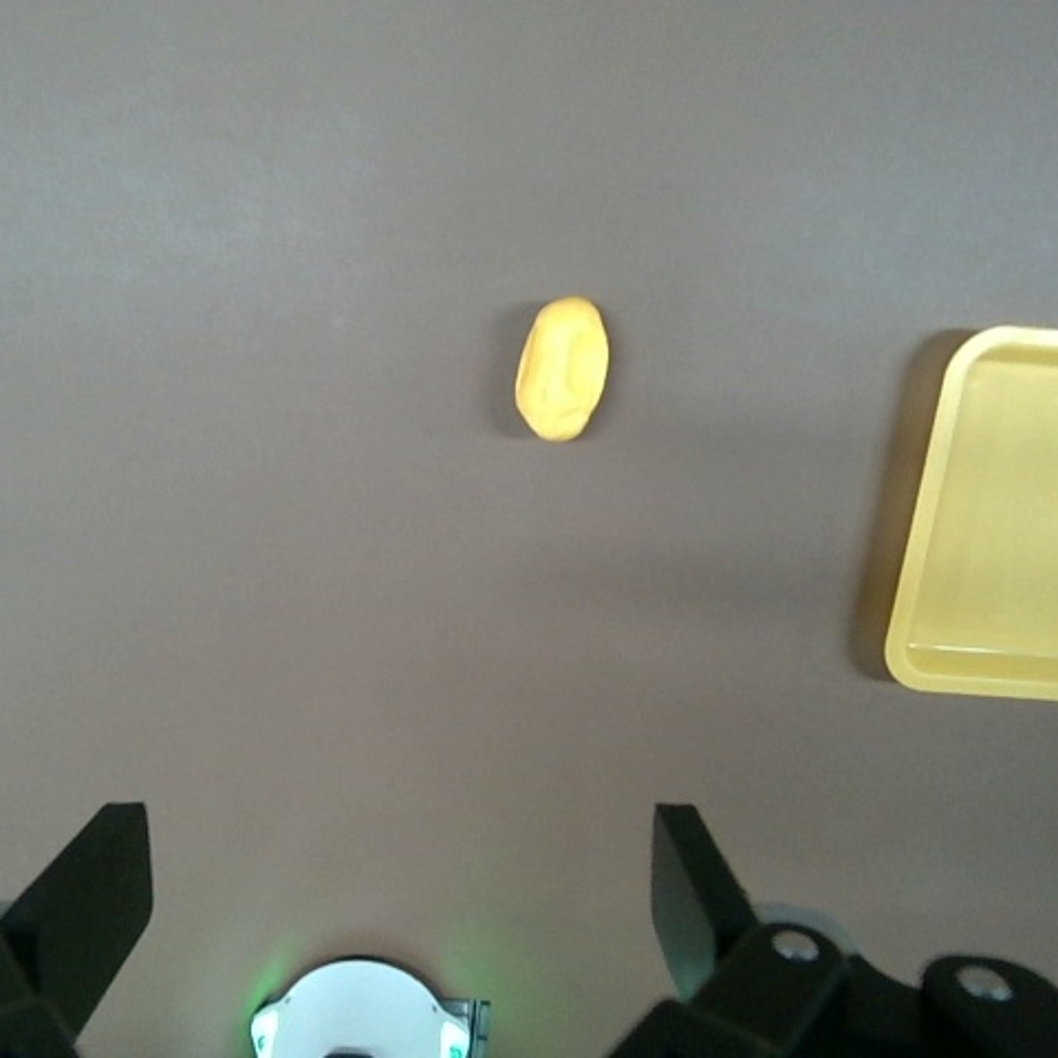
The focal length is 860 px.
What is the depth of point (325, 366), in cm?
59.3
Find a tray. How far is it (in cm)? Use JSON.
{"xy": [1045, 519], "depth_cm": 60.6}
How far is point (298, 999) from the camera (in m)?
0.71
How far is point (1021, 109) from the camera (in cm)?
54.0
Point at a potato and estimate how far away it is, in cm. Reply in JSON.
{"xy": [560, 366], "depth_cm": 54.4}
